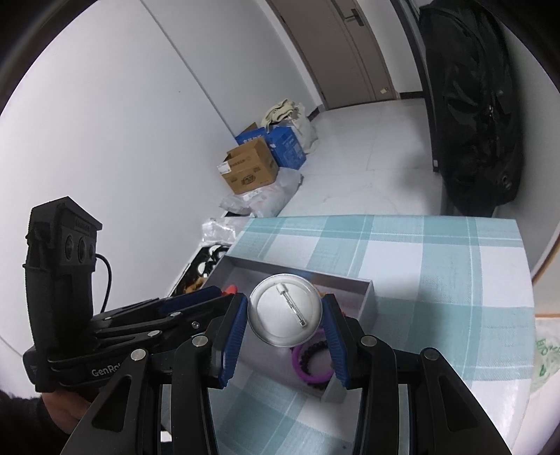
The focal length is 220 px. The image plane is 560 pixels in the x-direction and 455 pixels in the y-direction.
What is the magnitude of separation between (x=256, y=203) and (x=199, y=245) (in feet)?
1.28

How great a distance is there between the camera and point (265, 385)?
0.609 feet

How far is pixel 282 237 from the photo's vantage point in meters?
0.33

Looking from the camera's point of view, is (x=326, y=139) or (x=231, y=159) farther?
(x=326, y=139)

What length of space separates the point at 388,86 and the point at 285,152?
4.926 ft

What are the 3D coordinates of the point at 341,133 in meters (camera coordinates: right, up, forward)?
(0.440, 0.869, 1.512)

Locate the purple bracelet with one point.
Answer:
[312, 364]

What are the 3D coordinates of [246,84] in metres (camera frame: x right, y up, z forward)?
(-0.285, 1.165, 1.253)

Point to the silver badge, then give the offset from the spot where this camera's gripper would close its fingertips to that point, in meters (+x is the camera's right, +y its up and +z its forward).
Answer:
(285, 310), offset (-0.001, 0.001, -0.018)

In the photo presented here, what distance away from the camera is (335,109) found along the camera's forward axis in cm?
204.2

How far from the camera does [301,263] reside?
0.28m

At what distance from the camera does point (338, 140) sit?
4.712ft

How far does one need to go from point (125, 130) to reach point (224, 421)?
3.677 ft

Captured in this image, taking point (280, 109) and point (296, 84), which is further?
point (296, 84)

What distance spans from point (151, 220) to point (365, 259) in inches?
38.90

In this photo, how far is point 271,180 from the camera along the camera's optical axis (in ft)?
3.62

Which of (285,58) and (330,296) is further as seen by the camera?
(285,58)

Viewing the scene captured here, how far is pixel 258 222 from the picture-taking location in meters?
0.38

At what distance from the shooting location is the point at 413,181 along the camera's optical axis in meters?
0.85
